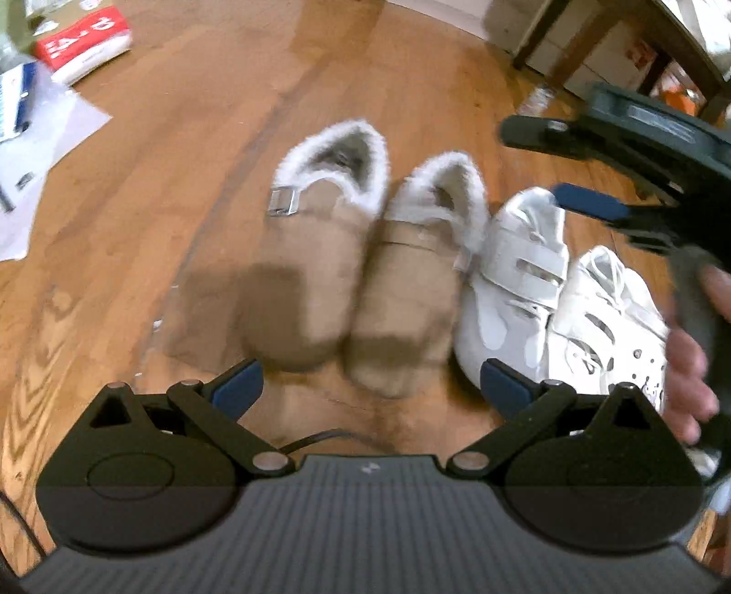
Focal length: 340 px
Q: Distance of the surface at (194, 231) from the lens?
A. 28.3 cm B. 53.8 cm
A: A.
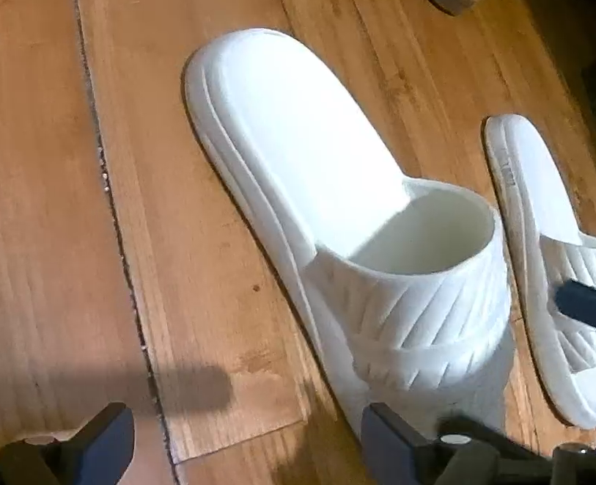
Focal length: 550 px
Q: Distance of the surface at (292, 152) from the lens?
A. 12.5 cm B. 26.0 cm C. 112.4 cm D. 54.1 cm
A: B.
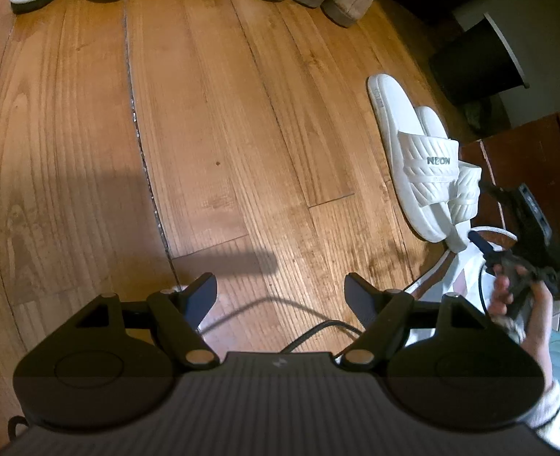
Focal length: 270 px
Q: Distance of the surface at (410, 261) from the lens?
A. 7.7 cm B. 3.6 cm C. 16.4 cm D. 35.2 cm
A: D.
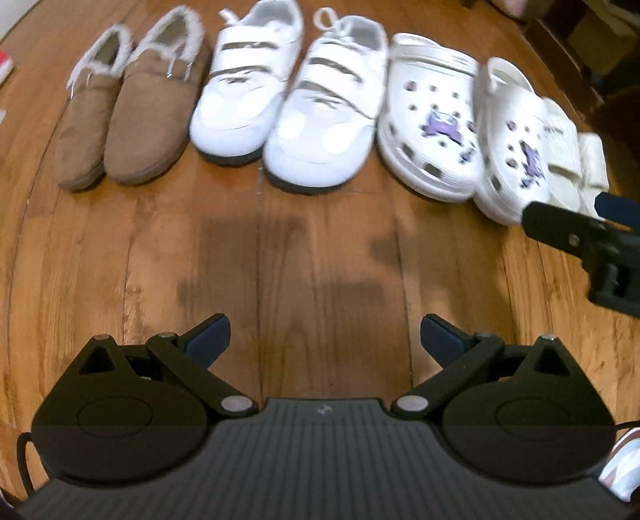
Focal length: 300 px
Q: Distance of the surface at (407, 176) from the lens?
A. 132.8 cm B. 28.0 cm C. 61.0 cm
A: B.
